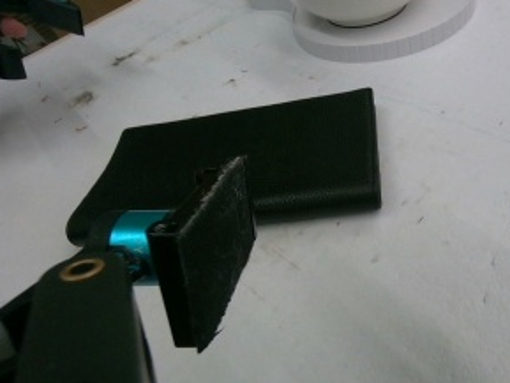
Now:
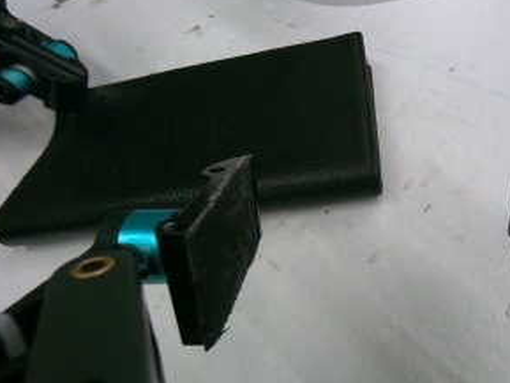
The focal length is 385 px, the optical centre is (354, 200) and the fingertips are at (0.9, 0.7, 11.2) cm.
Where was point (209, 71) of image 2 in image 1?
[242, 115]
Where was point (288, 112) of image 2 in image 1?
[308, 144]
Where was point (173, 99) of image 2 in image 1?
[214, 135]
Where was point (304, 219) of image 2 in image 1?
[319, 229]
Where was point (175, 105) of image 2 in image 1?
[216, 139]
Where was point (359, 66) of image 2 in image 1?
[368, 111]
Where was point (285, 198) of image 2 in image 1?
[303, 210]
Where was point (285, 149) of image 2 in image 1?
[304, 171]
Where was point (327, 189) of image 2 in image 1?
[337, 203]
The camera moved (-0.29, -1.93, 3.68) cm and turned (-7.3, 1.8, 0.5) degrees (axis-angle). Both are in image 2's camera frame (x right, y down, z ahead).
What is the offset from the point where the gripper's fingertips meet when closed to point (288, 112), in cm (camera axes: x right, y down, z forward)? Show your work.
In image 1: (308, 144)
Lens distortion: small
With the camera's turn undone = (308, 144) rotated by (7.3, -1.8, -0.5) degrees = (294, 93)
Shift in y = 93 − 112 = -19 px
Pixels from centre = 93 − 200 = -107 px
Depth = (focal length × move down − pixels from centre × move ahead) ÷ shift = (385 × (-1.93) − (-107) × 3.68) ÷ (-19) = (-743.05 − (-393.76)) ÷ (-19) = -349.29 ÷ (-19) = 18.4 cm
Right of the camera = (x − centre x) × depth ÷ focal length = (288 − 354) × 18.4 ÷ 385 = -3.2 cm
Down from the camera = (y − centre y) × depth ÷ focal length = (112 − 200) × 18.4 ÷ 385 = -4.2 cm
From the fingertips = (right, down, depth) − fingertips = (-3.2, -4.2, 18.4) − (0.9, 0.7, 11.2) = (-4.1, -4.9, 7.2) cm
Would closing now pinch that exact spot? no
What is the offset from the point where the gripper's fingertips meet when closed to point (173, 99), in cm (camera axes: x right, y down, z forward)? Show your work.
In image 1: (214, 135)
Lens distortion: small
With the camera's turn undone = (214, 135) rotated by (7.3, -1.8, -0.5) degrees = (195, 83)
Shift in x = 195 − 173 = 22 px
Pixels from centre = 195 − 354 = -159 px
Depth = (focal length × move right − pixels from centre × move ahead) ÷ shift = (385 × (-0.29) − (-159) × 3.68) ÷ 22 = (-111.65 − (-585.12)) ÷ 22 = 473.47 ÷ 22 = 21.5 cm
Right of the camera = (x − centre x) × depth ÷ focal length = (173 − 354) × 21.5 ÷ 385 = -10.1 cm
Down from the camera = (y − centre y) × depth ÷ focal length = (99 − 200) × 21.5 ÷ 385 = -5.6 cm
From the fingertips = (right, down, depth) − fingertips = (-10.1, -5.6, 21.5) − (0.9, 0.7, 11.2) = (-11.0, -6.3, 10.3) cm
Would closing now pinch that exact spot? no
